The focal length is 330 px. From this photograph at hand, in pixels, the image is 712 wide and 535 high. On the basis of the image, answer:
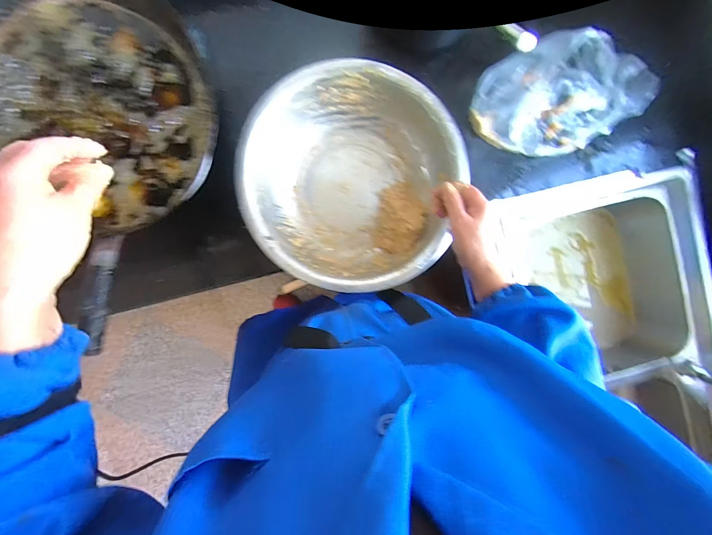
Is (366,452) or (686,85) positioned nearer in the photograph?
(366,452)

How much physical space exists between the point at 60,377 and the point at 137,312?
1.308 m

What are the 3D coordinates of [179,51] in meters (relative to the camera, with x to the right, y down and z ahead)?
(-0.260, -0.318, 0.482)

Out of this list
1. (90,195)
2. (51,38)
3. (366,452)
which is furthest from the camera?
(51,38)

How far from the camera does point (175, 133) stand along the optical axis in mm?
489

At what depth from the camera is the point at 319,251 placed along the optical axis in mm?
615

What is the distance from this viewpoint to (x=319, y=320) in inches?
18.07

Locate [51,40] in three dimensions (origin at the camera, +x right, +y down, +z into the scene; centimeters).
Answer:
(-43.8, -32.6, 47.1)

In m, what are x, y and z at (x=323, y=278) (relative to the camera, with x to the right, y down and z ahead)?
(-0.053, 0.019, 0.543)

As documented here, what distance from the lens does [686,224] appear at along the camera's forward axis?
0.661 meters

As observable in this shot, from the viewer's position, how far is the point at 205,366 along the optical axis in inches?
52.77

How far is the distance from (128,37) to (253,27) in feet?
0.848

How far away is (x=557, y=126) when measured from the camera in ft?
2.027

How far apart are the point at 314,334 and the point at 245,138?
0.324m

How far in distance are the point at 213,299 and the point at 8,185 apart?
117.5 centimetres

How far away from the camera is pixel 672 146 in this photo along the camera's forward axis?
67.2 centimetres

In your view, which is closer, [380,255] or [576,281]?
[380,255]

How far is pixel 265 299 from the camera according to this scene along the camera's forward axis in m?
1.348

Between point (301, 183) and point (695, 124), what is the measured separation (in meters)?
0.777

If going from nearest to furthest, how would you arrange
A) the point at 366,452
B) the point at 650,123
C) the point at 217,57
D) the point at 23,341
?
the point at 366,452 < the point at 23,341 < the point at 217,57 < the point at 650,123

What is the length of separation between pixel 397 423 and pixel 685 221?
0.812 meters

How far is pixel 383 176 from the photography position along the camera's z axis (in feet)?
2.085
